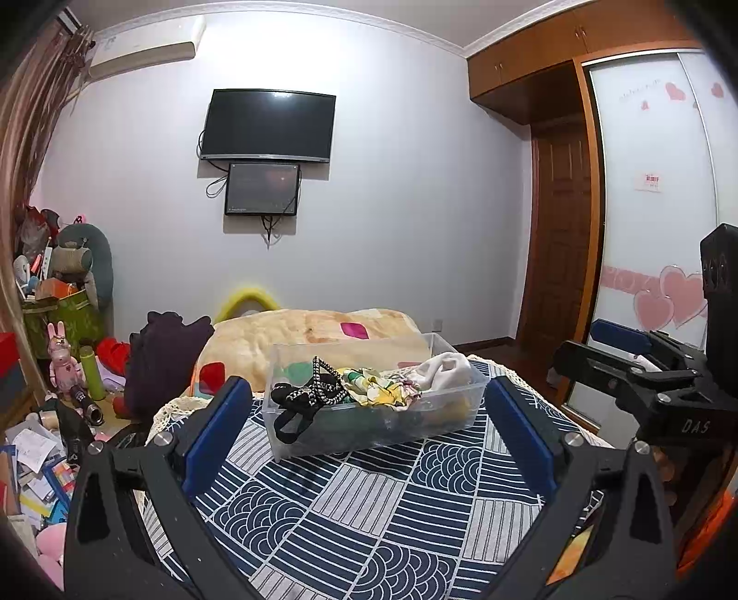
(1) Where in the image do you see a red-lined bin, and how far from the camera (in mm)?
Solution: no red-lined bin visible
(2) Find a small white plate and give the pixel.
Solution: small white plate not found
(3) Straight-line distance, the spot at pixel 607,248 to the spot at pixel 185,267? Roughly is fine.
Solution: approx. 2236 mm
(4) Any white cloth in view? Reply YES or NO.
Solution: YES
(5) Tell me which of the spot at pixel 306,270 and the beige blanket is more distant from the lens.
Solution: the spot at pixel 306,270
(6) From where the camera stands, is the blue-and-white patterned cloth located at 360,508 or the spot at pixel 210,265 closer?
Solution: the blue-and-white patterned cloth located at 360,508
